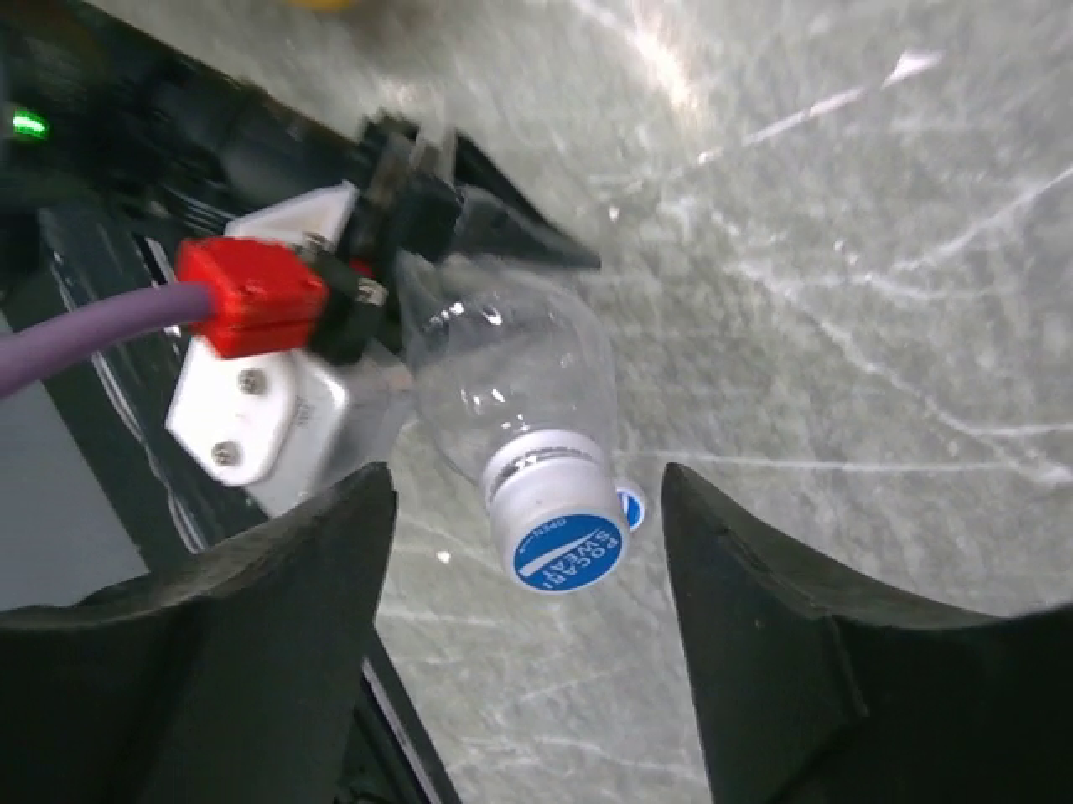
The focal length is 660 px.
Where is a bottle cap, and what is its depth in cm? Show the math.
Location: (560, 531)
Edge pixels: (528, 436), (581, 588)
Size in pixels = sqrt((581 - 528)^2 + (588 - 436)^2) = 161 px
Real size: about 3.6 cm
Distance = focal length * real size / size in pixels = 660 * 3.6 / 161 = 14.8 cm
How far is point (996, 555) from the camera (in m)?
0.38
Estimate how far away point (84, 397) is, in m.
0.45
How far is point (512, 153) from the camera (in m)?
0.37
